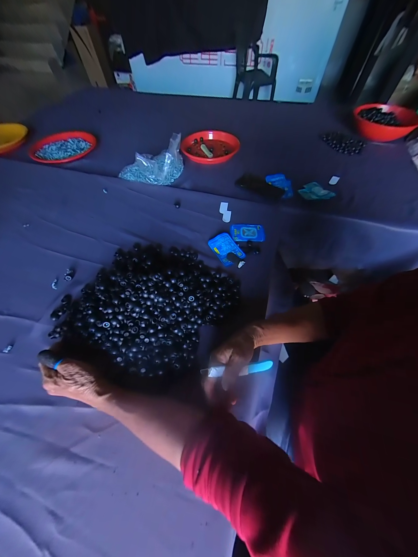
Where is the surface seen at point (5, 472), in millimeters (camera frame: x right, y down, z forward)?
(-316, 302, 299)

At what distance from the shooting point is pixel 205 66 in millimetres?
1776

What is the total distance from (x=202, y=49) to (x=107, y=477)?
98.97 inches

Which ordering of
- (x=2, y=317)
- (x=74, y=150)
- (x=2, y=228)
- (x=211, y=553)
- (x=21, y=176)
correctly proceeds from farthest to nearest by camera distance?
1. (x=74, y=150)
2. (x=21, y=176)
3. (x=2, y=228)
4. (x=2, y=317)
5. (x=211, y=553)

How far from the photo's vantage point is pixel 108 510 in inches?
10.87

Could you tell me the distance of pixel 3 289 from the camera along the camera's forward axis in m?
0.467

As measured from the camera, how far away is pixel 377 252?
0.697m

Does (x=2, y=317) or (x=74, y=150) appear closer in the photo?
(x=2, y=317)

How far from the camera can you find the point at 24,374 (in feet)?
1.204

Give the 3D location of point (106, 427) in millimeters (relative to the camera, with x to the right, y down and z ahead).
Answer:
(-174, 252, 326)

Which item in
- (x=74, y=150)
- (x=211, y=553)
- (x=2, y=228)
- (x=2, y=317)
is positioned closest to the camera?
(x=211, y=553)

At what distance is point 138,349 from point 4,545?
291mm

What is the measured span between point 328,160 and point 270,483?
1.094m

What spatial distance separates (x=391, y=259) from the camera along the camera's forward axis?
70.1 centimetres

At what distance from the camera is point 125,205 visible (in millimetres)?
603

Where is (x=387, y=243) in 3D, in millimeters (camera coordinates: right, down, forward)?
(604, -118, 651)

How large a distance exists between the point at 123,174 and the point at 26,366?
0.626m

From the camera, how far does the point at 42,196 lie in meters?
0.623

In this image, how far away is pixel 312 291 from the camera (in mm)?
868

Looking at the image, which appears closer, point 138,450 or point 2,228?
point 138,450

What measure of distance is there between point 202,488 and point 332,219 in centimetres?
71.0

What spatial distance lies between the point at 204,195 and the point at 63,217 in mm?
433

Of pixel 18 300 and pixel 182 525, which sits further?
pixel 18 300
